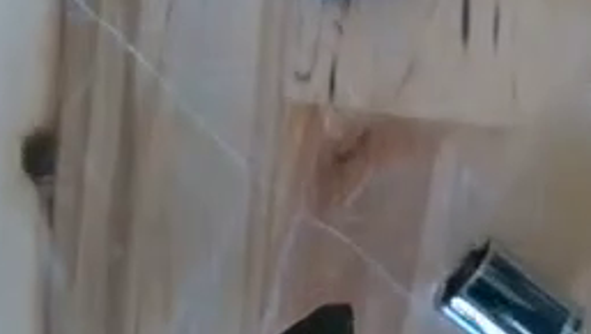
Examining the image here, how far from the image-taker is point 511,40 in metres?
0.121

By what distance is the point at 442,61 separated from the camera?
0.122 metres

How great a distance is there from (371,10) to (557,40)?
3.1cm

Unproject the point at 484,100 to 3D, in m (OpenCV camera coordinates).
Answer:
(0.031, -0.011, 0.122)

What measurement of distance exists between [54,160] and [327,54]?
46 mm

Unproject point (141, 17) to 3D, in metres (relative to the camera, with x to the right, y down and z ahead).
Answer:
(-0.023, -0.023, 0.124)

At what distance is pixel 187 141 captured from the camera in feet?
0.408

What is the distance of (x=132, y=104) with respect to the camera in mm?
124

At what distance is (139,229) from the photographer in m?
0.126

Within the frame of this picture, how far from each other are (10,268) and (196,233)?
2.9cm

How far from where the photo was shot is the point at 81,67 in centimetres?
12.5

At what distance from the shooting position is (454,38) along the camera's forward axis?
121mm

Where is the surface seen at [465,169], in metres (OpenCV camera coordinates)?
(0.029, 0.000, 0.122)

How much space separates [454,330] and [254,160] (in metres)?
0.044

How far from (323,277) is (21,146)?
51mm

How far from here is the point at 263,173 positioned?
0.124 m

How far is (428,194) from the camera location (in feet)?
0.403

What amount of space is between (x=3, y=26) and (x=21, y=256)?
0.036m
